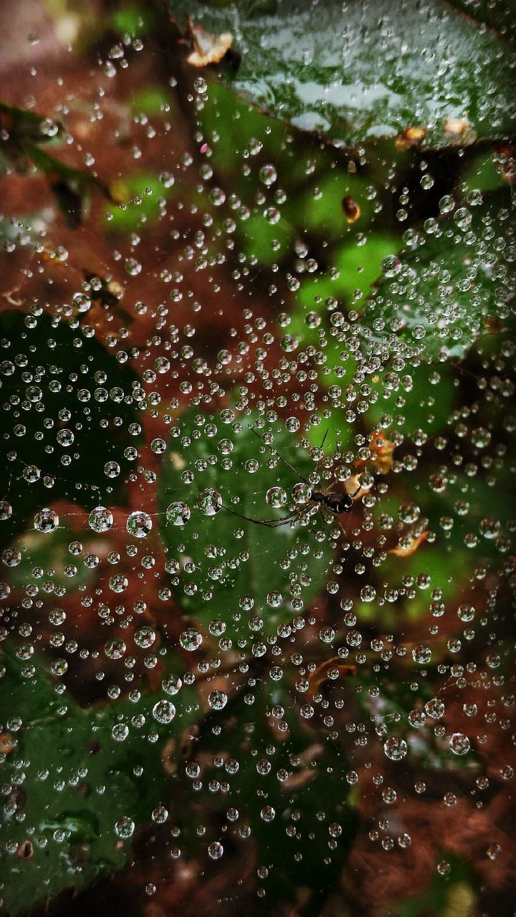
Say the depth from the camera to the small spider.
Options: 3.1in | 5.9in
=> 3.1in
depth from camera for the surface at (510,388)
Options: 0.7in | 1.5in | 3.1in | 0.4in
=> 3.1in
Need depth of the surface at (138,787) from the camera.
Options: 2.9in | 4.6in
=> 2.9in
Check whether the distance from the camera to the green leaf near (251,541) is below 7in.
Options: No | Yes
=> Yes
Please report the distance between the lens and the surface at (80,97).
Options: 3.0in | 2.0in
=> 3.0in
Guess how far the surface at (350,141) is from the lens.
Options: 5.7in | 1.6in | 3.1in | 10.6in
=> 3.1in
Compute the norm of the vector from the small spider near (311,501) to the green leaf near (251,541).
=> 0.3in
